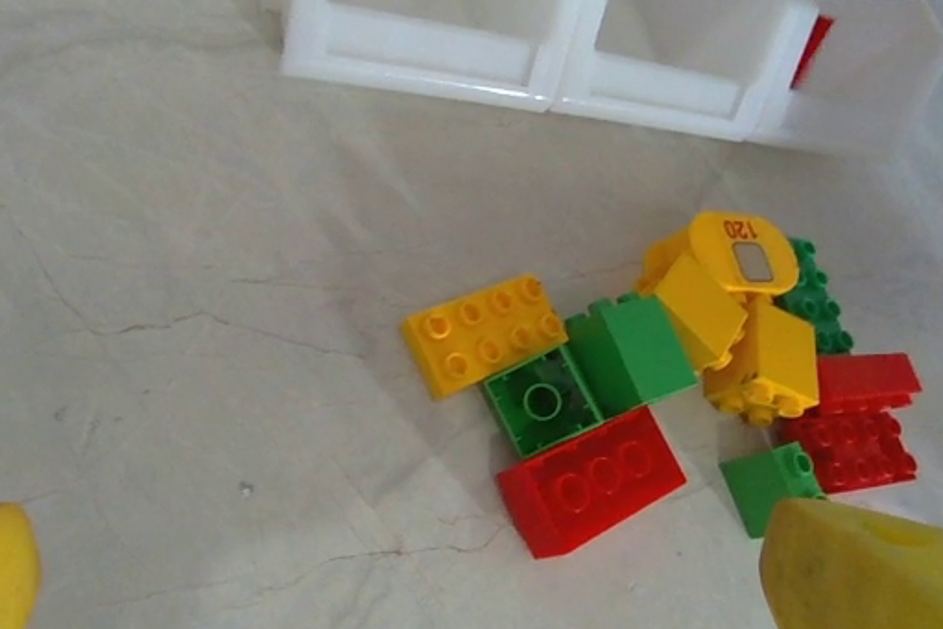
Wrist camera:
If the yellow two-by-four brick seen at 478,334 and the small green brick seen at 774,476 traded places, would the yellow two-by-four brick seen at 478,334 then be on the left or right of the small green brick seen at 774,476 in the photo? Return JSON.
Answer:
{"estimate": "right"}
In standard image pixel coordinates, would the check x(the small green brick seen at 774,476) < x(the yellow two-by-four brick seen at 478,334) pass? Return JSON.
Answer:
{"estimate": "no"}
